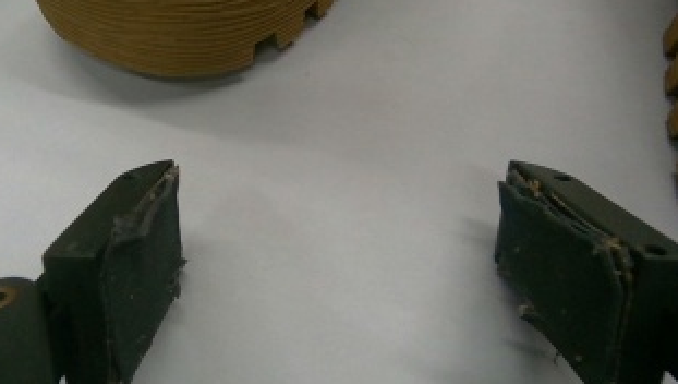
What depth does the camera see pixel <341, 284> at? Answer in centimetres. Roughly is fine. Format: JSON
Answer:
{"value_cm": 10}
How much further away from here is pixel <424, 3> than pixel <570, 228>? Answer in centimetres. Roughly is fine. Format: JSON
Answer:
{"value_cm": 8}
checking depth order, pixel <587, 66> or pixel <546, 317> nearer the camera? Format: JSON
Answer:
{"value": "pixel <546, 317>"}
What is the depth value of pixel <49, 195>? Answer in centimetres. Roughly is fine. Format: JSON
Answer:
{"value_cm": 11}
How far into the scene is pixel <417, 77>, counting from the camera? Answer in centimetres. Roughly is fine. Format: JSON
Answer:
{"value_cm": 14}
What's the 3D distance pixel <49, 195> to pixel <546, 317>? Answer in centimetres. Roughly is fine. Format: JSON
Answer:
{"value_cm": 11}
